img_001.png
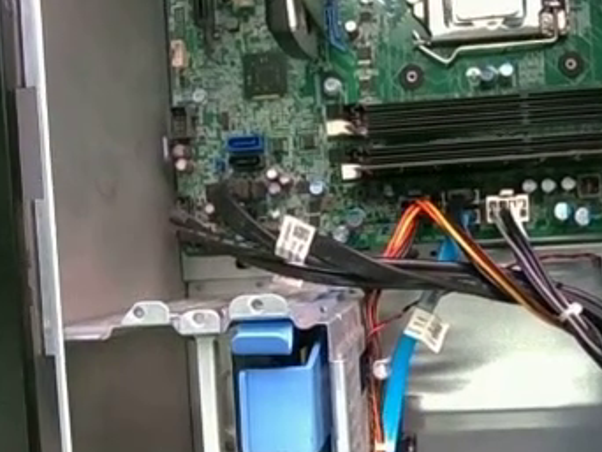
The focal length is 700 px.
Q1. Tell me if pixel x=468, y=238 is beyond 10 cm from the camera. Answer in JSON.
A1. {"value": true}

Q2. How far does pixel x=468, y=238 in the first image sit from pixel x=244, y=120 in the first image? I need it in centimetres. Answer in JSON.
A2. {"value_cm": 13.1}

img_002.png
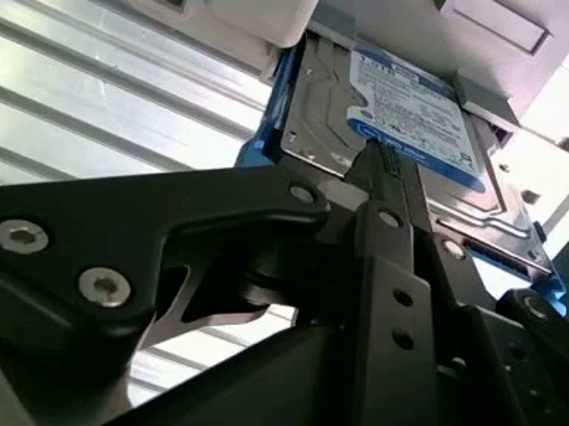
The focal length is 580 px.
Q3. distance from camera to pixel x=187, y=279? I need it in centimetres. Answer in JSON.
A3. {"value_cm": 9.9}

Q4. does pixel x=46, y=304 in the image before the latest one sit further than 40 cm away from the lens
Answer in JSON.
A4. {"value": false}

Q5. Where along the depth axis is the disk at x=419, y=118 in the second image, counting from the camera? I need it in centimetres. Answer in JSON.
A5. {"value_cm": 23.9}

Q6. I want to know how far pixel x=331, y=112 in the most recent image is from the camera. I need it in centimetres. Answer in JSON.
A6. {"value_cm": 20.5}

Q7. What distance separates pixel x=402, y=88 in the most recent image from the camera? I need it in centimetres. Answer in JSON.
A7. {"value_cm": 25.9}

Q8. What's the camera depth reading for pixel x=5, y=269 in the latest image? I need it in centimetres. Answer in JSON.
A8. {"value_cm": 7.2}

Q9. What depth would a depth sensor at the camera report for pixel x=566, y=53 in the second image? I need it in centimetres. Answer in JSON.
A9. {"value_cm": 29.0}

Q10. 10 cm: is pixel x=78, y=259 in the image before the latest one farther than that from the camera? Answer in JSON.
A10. {"value": true}

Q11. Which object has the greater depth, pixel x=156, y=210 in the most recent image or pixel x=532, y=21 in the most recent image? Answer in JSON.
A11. {"value": "pixel x=532, y=21 in the most recent image"}

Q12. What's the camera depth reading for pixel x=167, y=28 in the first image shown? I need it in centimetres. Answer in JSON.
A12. {"value_cm": 36.3}

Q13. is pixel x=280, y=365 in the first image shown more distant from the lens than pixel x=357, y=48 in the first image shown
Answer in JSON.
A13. {"value": false}

